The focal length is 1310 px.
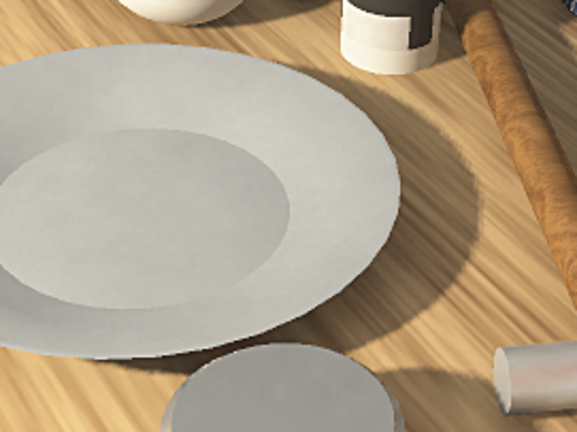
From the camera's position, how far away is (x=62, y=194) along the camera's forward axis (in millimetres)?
614

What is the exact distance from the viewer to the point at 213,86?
67.0cm

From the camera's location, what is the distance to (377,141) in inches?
24.36

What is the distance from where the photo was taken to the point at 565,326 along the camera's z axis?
550mm

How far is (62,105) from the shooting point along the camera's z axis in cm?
66.0

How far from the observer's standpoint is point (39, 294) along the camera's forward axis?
558mm

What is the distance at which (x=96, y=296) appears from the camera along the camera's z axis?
0.558 metres

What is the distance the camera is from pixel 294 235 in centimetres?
58.9
